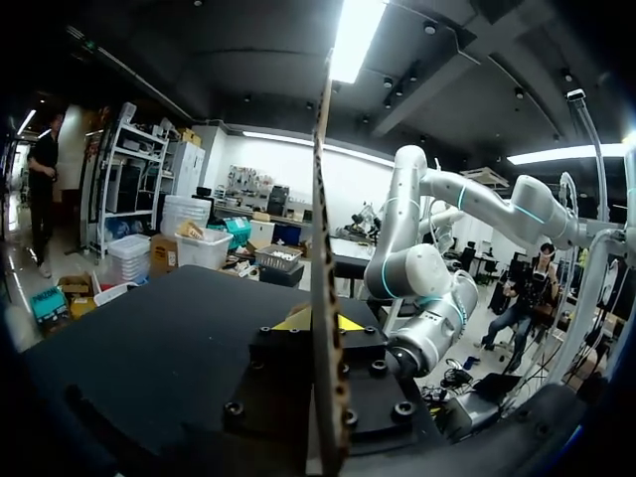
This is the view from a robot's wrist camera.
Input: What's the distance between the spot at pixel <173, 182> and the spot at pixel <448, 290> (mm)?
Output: approximately 4210 mm
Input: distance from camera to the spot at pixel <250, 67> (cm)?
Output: approximately 265.5 cm
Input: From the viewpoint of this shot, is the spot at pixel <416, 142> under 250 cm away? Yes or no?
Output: no
